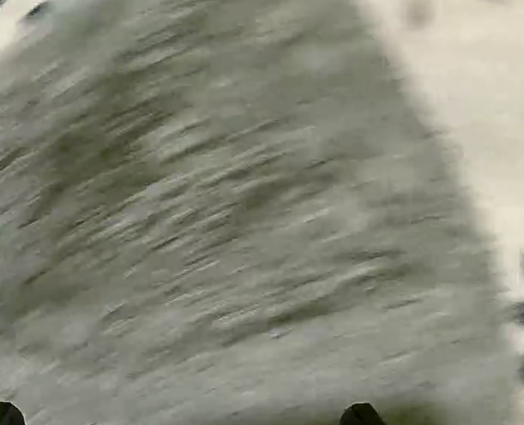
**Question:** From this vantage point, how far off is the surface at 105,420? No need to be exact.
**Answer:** 122 mm

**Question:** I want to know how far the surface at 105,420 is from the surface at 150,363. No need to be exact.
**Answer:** 25 mm

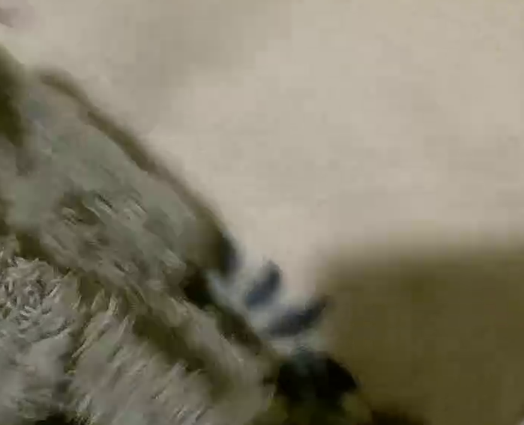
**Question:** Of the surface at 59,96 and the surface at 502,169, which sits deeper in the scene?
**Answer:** the surface at 59,96

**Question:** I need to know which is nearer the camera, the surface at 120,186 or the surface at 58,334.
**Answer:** the surface at 58,334

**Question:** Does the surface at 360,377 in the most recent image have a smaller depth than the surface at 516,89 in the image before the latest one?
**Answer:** no

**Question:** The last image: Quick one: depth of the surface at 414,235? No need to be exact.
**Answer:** 116 mm

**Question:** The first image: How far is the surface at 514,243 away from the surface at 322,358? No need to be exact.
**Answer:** 57 mm

